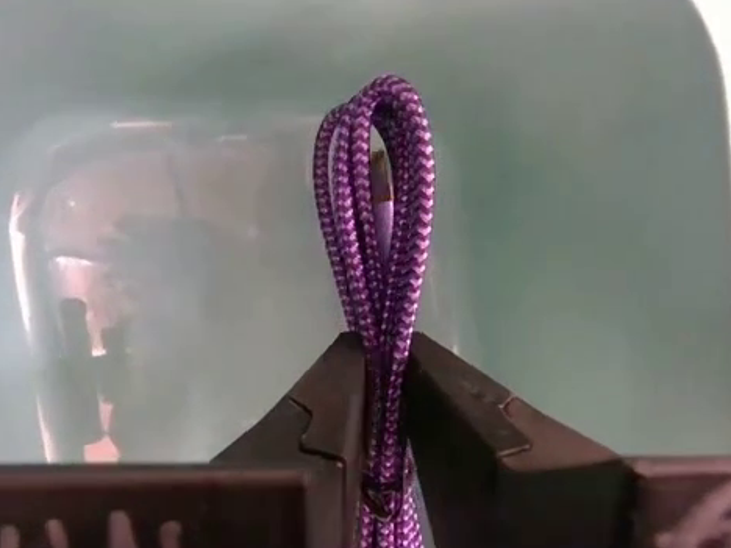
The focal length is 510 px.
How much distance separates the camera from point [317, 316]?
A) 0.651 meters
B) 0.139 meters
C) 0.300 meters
B) 0.139 meters
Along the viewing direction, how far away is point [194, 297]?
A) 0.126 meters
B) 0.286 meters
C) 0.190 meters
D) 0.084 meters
A) 0.126 meters
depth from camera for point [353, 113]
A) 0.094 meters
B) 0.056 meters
A) 0.094 meters
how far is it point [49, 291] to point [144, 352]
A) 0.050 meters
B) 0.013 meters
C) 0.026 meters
C) 0.026 meters
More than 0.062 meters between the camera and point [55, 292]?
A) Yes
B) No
A) Yes
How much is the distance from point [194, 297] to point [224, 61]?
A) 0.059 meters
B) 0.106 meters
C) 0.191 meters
A) 0.059 meters
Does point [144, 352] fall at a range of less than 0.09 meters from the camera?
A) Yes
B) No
B) No
